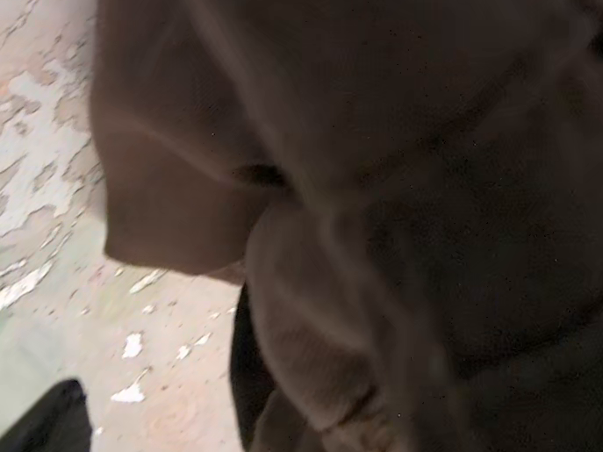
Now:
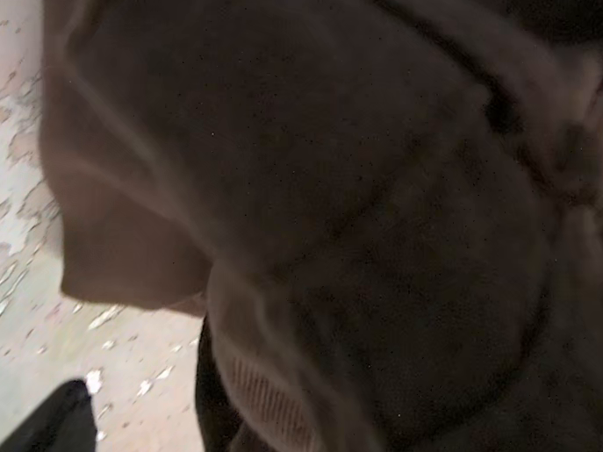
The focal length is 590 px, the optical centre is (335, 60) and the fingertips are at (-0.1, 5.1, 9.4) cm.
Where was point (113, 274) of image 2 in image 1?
[156, 238]
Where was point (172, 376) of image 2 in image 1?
[210, 343]
